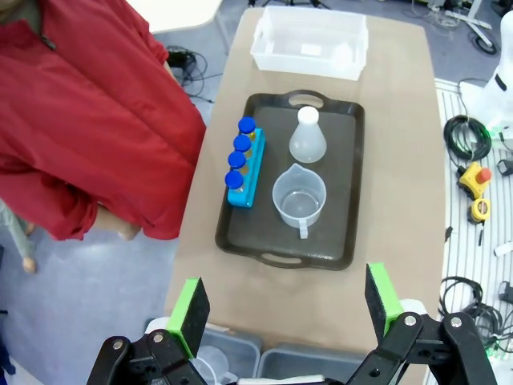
Is the translucent white conical flask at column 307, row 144 less than 3 cm wide from edge to edge? Reply YES or NO.
Answer:
NO
To place the tray at column 255, row 233 at the translucent white conical flask, would a person move it down or up in the picture?
Answer:
up
